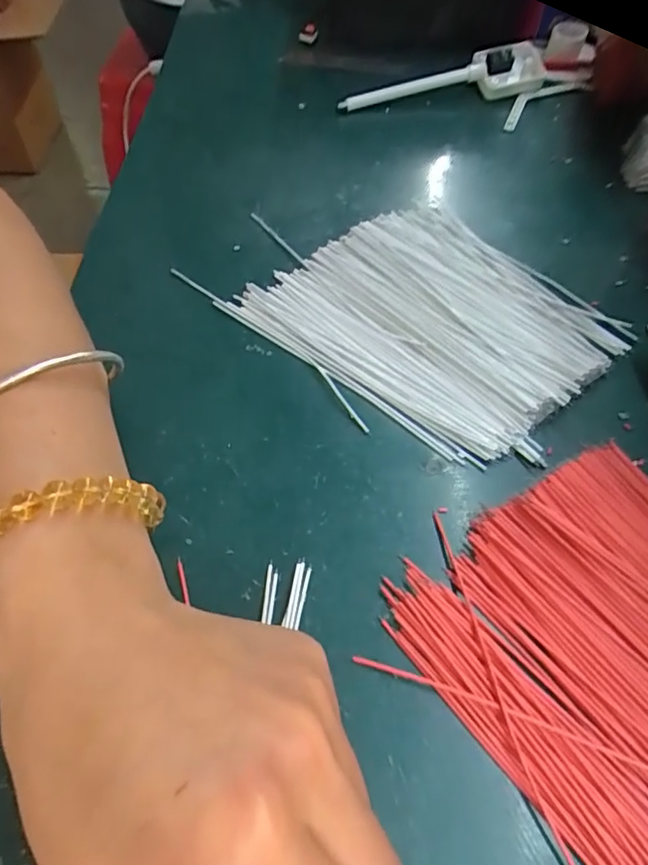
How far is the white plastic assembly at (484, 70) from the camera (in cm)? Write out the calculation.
Edges: (336, 111), (587, 26)
True size ≈ 19.2 cm
Size in the image = √((587 − 336)² + (111 − 26)²) = 265 px
Focal length ≈ 550 px
Depth = focal length × true size / size in the image = 550 × 19.2 / 265 = 39.8 cm
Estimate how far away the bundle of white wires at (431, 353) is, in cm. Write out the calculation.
Edges: (171, 271), (636, 338)
True size ≈ 23.9 cm
Size in the image = √((636 − 171)² + (338 − 271)²) = 470 px
Depth = focal length × true size / size in the image = 550 × 23.9 / 470 = 28.0 cm
